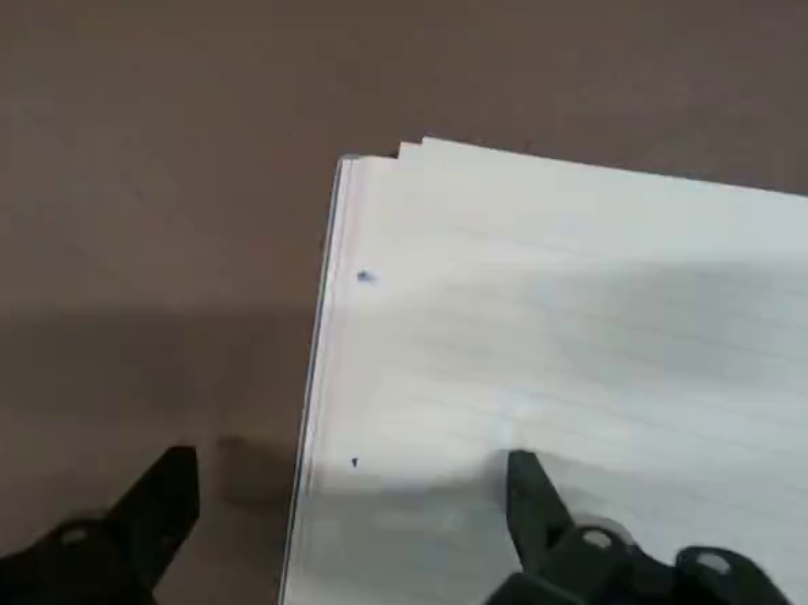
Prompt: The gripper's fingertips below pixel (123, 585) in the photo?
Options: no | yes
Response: no

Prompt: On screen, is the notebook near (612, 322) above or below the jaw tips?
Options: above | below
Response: above

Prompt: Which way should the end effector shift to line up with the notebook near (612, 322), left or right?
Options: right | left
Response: right

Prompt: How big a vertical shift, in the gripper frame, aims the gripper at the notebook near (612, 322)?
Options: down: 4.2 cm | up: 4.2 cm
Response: up: 4.2 cm

